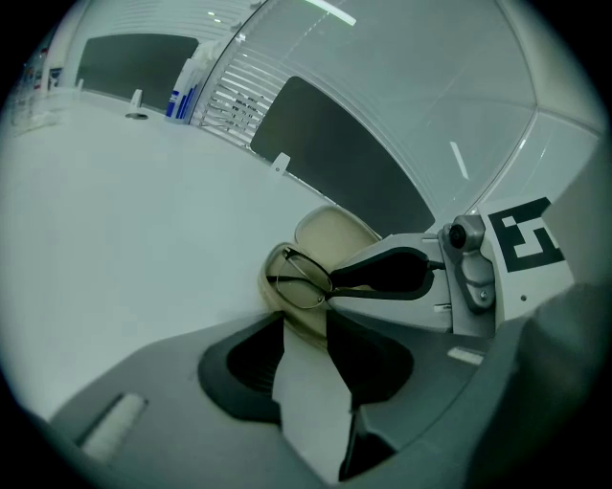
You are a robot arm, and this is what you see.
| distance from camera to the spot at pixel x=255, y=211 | 21 cm |
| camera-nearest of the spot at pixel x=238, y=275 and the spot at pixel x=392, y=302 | the spot at pixel x=392, y=302 |
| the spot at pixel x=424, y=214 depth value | 53 cm |
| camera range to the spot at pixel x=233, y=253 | 14 cm |
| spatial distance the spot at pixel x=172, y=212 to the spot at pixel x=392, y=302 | 22 cm |
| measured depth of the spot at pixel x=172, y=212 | 12 cm |
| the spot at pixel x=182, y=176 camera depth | 16 cm |
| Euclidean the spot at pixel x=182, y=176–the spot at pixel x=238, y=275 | 17 cm |
